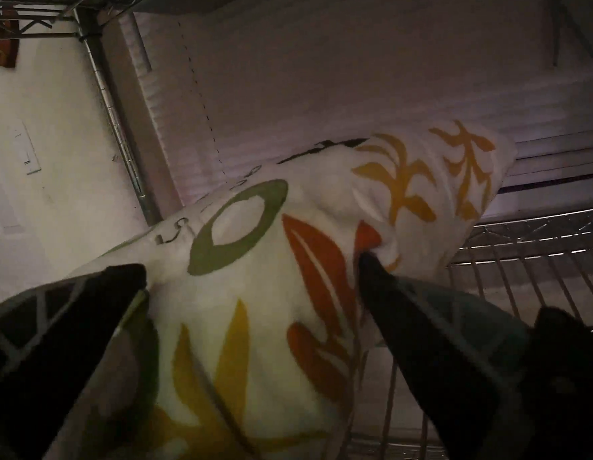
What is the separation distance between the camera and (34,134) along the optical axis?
0.577 meters

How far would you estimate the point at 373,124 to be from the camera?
1.510 feet

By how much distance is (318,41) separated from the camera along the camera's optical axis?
42.9cm

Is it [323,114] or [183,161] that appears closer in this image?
[323,114]

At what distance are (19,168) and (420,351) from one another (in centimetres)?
91.0

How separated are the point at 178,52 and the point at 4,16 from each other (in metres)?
0.297

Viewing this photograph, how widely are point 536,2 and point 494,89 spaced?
0.115m

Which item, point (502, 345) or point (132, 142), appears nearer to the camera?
point (502, 345)

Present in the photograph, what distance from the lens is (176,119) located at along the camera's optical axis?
1.891ft

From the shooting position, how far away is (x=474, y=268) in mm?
426

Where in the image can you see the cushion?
(261,321)

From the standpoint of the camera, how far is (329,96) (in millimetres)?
461

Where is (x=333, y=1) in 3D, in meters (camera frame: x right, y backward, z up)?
(0.057, -0.397, 0.304)

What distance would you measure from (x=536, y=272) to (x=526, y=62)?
10.16 inches

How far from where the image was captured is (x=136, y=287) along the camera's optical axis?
10.5 centimetres

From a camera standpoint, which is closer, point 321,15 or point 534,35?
point 534,35

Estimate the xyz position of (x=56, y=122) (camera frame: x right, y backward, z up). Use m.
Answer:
(-0.470, -0.541, 0.203)

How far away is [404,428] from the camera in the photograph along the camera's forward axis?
543 millimetres
